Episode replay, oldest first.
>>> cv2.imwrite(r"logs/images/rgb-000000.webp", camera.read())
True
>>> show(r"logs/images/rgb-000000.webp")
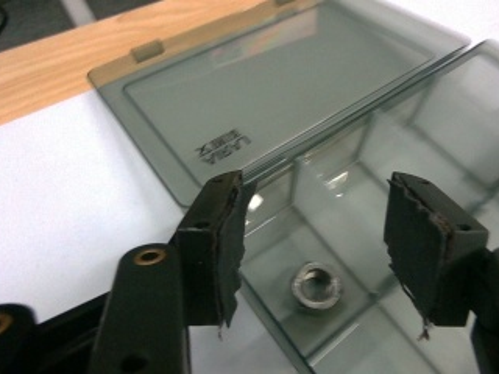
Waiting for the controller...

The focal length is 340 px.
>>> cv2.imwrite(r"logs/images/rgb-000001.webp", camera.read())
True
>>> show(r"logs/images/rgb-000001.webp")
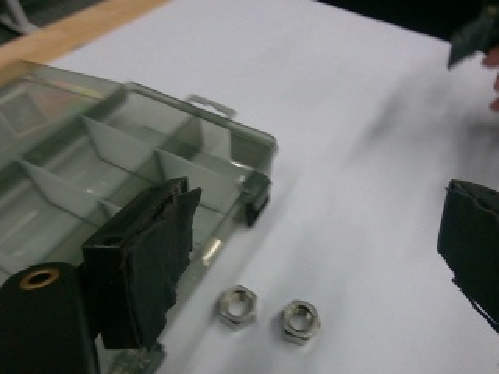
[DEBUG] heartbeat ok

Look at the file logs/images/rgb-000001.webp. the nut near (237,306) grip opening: 2.2 centimeters
